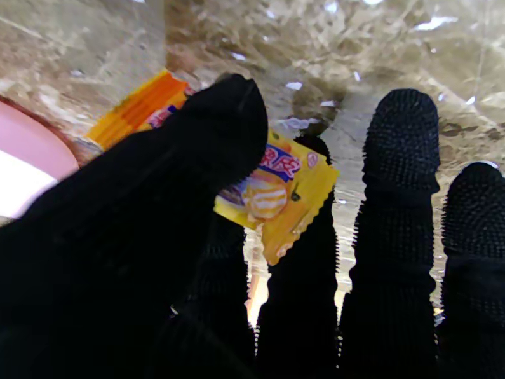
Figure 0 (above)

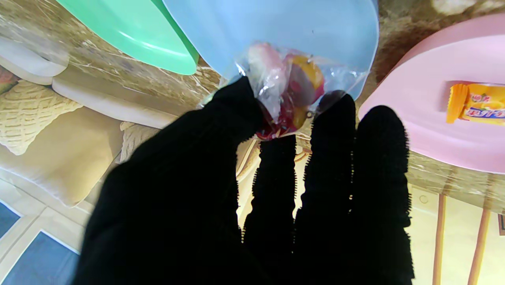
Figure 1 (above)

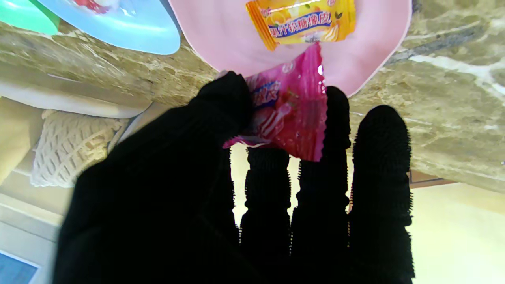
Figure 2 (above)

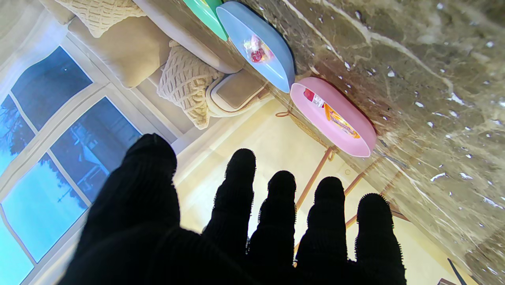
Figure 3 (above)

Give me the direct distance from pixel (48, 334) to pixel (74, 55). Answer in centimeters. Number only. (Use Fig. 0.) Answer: 10.3
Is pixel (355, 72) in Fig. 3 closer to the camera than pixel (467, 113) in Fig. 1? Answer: no
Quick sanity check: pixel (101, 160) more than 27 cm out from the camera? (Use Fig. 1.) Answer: yes
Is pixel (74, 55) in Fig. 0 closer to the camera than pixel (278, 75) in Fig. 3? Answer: yes
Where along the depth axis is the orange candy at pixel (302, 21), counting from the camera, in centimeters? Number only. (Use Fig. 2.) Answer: 13.8
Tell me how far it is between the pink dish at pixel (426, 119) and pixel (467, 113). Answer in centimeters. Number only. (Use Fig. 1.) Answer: 2.7
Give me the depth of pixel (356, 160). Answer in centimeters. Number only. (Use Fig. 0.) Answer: 14.6
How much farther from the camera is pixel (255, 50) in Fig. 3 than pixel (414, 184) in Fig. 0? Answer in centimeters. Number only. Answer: 20.6
